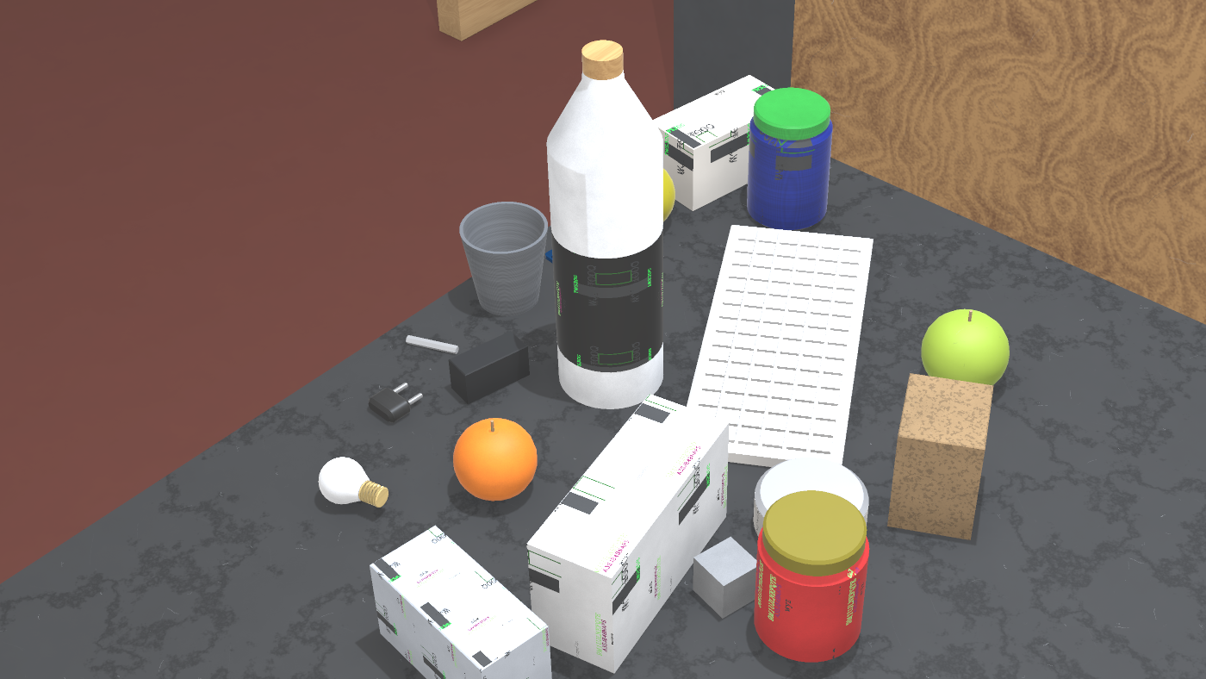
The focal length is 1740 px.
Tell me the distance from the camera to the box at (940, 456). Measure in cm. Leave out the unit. 126
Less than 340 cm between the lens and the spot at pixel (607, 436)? yes
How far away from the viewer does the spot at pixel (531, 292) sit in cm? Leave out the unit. 152
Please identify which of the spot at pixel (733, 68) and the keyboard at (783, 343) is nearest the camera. keyboard at (783, 343)
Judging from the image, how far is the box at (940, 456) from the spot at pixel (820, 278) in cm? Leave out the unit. 31
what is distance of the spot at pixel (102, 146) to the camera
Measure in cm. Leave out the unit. 310
